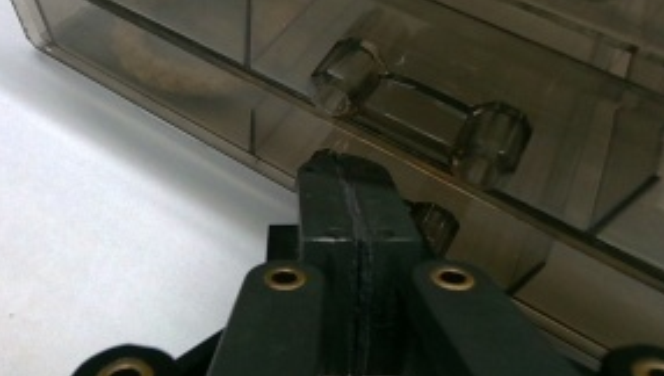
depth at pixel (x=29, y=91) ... 14 cm.
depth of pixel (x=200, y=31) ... 10 cm.
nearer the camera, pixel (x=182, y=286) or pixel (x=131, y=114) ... Pixel (x=182, y=286).
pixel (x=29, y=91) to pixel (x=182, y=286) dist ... 8 cm.
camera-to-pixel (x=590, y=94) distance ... 7 cm.
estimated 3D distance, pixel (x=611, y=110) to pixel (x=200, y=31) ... 8 cm.
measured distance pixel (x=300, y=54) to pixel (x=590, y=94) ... 5 cm.
